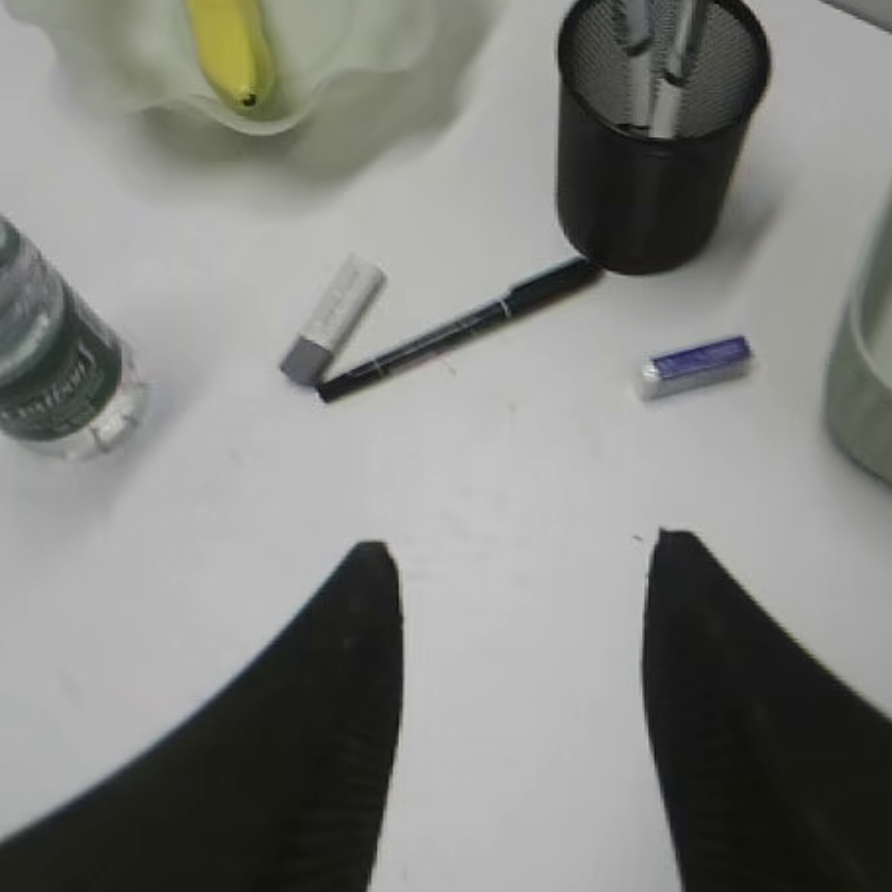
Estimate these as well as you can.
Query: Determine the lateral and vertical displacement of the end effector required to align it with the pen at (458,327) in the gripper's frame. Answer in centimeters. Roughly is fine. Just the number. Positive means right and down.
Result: (-2, 7)
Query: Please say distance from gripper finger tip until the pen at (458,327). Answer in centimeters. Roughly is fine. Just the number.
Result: 31
